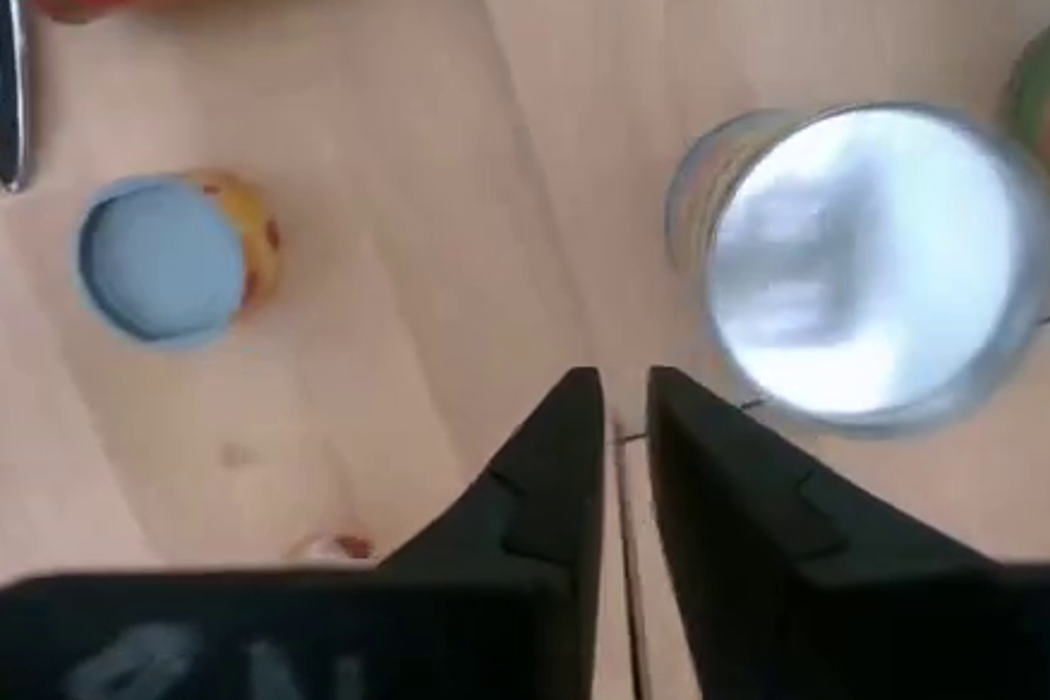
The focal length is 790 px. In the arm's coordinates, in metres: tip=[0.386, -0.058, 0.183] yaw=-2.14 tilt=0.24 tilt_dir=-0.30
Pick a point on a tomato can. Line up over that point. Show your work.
Tomato can: at (866, 267)
Where the gripper would land: (609, 282)
Error right in the picture ≈ 0.050 m
Error up in the picture ≈ 0.015 m
Picture right, in the arm's axes = (cos(yaw), sin(yaw)) = (cos(-2.14), sin(-2.14)) = (-0.539, -0.842)
Picture up, in the arm's axes = (-sin(yaw), cos(yaw)) = (0.842, -0.539)
Move = error right · picture right + error up · picture up = 0.050 · (-0.539, -0.842) + 0.015 · (0.842, -0.539) = (-0.014, -0.050) m
Target = tip + move = (0.386, -0.058) + (-0.014, -0.050) = (0.372, -0.108) m
Distance to move = √((-0.014)² + (-0.050)²) = 0.052 m
Already lined up (within 0.02 m)? 0.052 ≥ 0.02, so no
